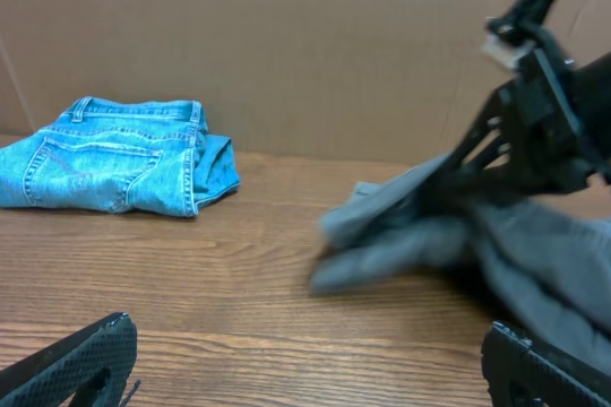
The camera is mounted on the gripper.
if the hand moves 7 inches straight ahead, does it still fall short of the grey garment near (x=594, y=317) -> no
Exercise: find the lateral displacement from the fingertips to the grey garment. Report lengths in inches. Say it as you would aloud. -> right eight inches
